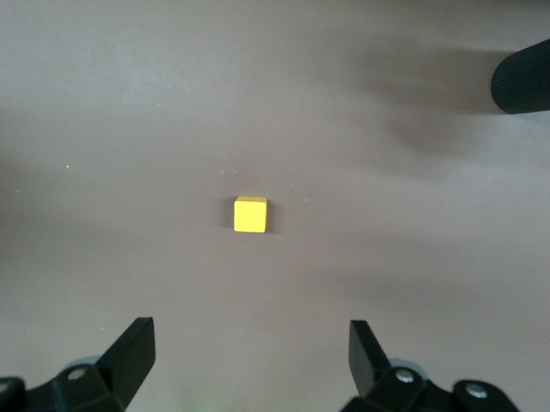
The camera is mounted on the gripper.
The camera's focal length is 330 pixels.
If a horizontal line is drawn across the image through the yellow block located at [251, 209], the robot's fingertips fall below it.
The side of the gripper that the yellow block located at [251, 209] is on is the left.
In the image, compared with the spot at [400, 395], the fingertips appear higher.
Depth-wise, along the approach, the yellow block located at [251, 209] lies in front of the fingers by 36 cm.
